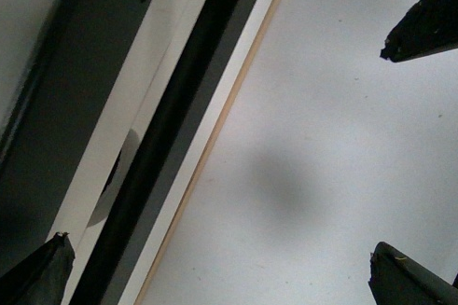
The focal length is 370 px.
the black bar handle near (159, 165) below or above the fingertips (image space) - above
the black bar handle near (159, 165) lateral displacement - 1.4 centimeters to the left
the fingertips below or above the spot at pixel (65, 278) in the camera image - above
